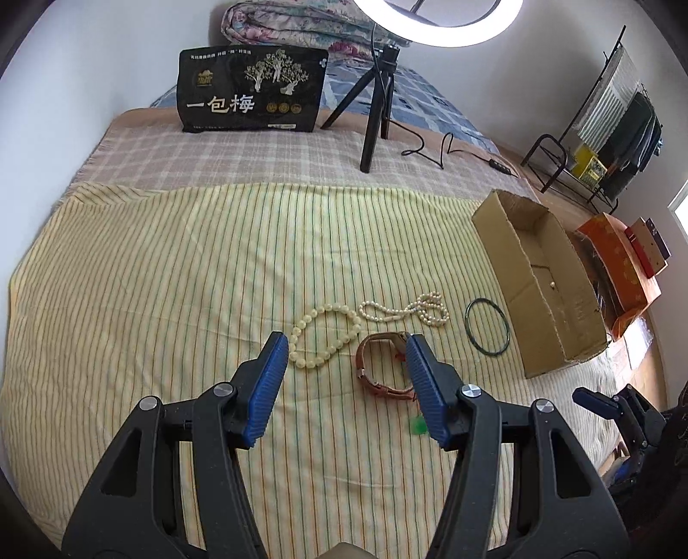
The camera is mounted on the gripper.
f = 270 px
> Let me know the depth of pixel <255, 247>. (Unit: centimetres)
24.7 cm
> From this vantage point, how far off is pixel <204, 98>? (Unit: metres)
0.301 m
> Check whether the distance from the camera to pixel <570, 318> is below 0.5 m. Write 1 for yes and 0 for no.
1
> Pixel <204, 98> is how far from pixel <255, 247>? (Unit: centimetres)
28.0 cm
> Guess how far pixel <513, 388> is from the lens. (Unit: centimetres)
23.0 cm
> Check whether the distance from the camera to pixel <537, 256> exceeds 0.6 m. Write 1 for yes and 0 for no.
0
